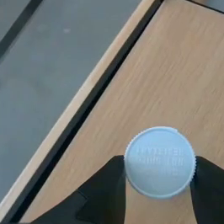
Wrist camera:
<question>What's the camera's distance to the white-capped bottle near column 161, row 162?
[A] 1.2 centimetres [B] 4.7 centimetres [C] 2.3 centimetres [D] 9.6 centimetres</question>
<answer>D</answer>
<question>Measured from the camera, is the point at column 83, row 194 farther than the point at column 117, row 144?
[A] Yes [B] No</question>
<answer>B</answer>
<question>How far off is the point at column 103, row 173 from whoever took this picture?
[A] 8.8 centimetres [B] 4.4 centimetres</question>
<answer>A</answer>
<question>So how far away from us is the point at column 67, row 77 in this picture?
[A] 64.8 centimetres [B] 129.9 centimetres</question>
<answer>B</answer>
